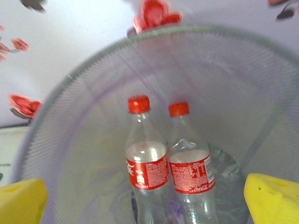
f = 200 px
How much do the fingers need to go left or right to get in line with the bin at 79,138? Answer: Left 7.7 cm
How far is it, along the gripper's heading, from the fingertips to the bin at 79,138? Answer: About 13.4 cm
